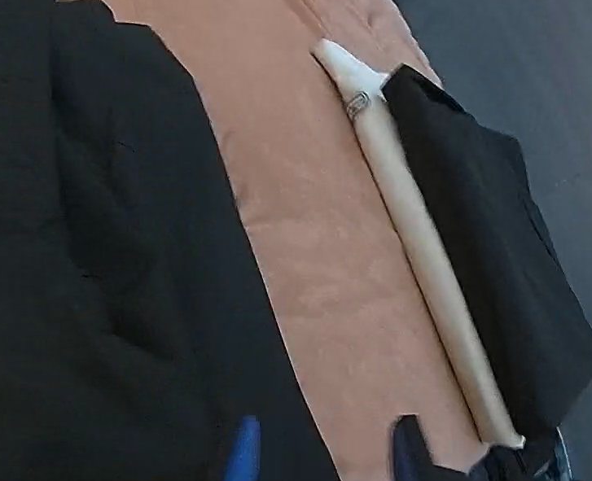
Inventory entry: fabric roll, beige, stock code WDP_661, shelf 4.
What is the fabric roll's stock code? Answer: WDP_661
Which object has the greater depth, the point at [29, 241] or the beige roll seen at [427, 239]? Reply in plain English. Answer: Of the point at [29, 241] and the beige roll seen at [427, 239], the one sitting further away is the beige roll seen at [427, 239].
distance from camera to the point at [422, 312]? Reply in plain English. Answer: In camera coordinates, the point at [422, 312] has a depth of 0.410 metres.
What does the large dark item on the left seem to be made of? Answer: It seems to be made of black fabric.
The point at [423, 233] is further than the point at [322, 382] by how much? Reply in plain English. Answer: The depth gap between the point at [322, 382] and the farther point at [423, 233] is 0.106 metres.
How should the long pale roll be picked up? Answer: Grip it gently near the middle
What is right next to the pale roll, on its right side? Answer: A piece of black cloth is next to the roll on its right.
